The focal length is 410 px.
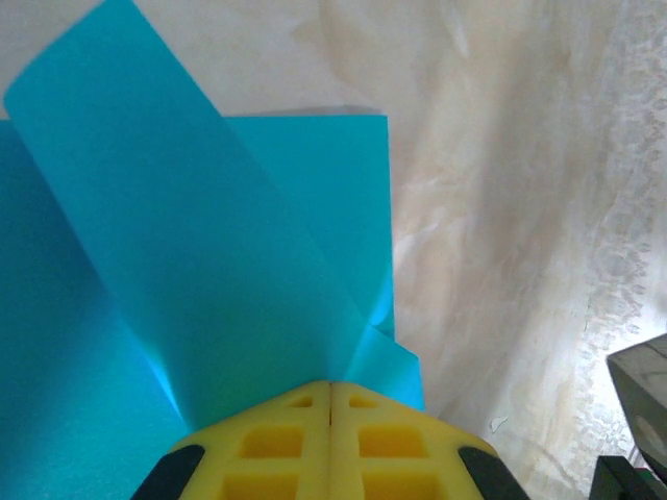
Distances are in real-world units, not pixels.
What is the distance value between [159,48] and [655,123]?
363 mm

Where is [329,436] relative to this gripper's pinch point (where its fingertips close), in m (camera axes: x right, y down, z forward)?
(0.000, -0.004, -0.027)

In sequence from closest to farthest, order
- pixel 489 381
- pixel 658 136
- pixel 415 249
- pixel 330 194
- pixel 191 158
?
1. pixel 191 158
2. pixel 330 194
3. pixel 415 249
4. pixel 489 381
5. pixel 658 136

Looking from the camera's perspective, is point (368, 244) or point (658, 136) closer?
point (368, 244)

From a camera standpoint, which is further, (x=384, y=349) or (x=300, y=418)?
(x=384, y=349)

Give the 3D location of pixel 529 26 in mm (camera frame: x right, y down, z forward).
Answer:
(72, -80, 143)

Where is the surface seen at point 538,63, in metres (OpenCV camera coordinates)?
(0.079, -0.071, 0.151)

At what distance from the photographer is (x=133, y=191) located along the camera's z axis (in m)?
0.060

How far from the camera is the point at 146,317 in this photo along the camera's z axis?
0.210 feet

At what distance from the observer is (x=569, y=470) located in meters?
0.264

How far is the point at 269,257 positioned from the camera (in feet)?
0.255

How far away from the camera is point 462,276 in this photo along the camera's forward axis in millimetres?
133

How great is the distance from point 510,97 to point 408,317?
85mm

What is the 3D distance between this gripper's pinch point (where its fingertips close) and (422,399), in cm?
4.2

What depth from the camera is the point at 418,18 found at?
0.333 feet

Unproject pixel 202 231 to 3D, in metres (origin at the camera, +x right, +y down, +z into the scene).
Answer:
(-0.021, -0.004, 0.068)

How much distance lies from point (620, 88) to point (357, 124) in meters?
0.220

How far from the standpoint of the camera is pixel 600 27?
192 mm

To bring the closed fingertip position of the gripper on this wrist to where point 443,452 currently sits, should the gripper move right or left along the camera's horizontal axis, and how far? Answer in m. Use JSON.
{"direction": "right", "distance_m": 0.017}

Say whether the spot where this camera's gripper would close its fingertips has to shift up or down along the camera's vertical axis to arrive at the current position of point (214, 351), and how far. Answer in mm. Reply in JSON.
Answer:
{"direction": "up", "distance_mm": 17}

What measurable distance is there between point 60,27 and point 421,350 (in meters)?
0.111

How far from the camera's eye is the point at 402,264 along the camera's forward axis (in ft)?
0.362

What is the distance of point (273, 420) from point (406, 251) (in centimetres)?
5.8

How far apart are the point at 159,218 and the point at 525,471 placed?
0.723 feet

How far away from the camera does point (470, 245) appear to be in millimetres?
134

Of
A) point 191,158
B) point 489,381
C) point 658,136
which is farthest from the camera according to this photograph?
point 658,136

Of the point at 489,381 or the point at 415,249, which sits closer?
the point at 415,249
